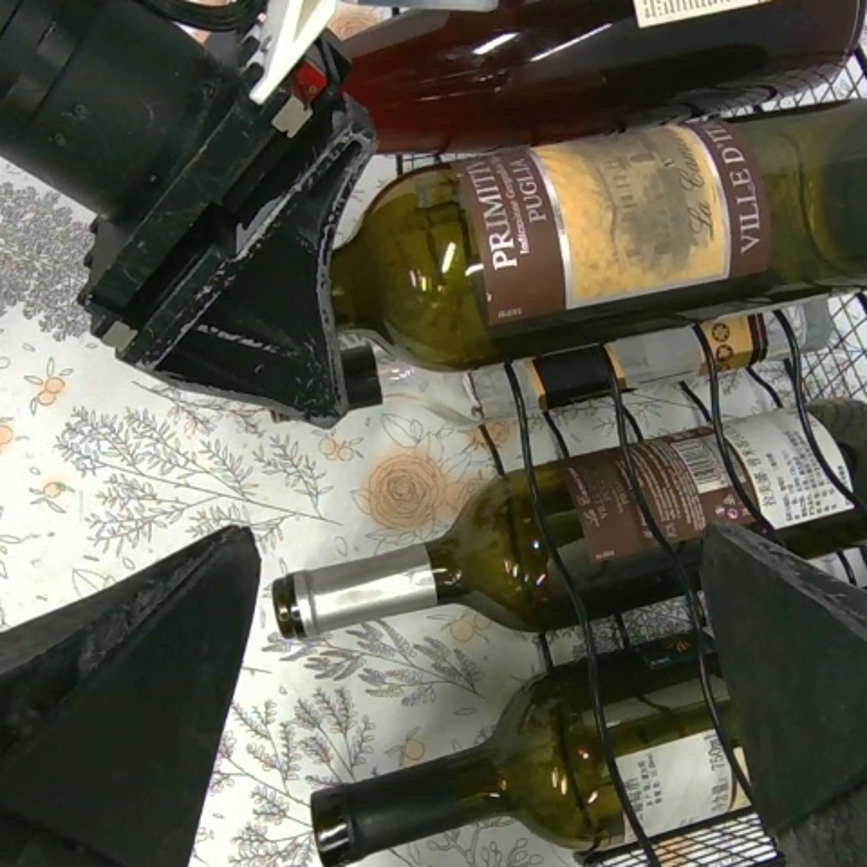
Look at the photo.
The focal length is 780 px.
1. Would moving the gripper rightward in the image take it from the dark bottle near column 546, row 71 toward the black cap near column 365, row 380?
[a] no [b] yes
[a] no
2. If the items were listed from top to bottom as they appear in the image, would the green wine bottle near column 551, row 248 come after the black cap near column 365, row 380?
[a] no [b] yes
[a] no
3. If the image is read out row by row starting from the top, is the dark bottle near column 546, row 71 reached after the green wine bottle near column 551, row 248?
[a] no [b] yes
[a] no
4. If the black cap near column 365, row 380 were moved farther out on its current side of the gripper, which way would it go in the image, left or right?
[a] right [b] left
[b] left
5. If the picture loses rows of pixels from its top, does the black cap near column 365, row 380 outlast the dark bottle near column 546, row 71?
[a] yes [b] no
[a] yes
